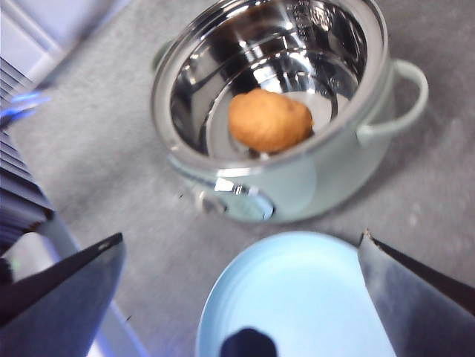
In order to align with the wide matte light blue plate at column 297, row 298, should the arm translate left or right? For the wide matte light blue plate at column 297, row 298, it's right.
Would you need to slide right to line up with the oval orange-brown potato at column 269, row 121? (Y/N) Y
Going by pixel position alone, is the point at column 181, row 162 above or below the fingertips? In the image, the point at column 181, row 162 is above the fingertips.
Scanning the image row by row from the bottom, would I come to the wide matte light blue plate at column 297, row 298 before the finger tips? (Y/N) Y.
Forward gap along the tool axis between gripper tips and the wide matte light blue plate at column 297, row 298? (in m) 0.158 meters ahead.
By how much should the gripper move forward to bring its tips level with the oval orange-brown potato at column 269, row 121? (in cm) I'd say 21.0 centimeters.
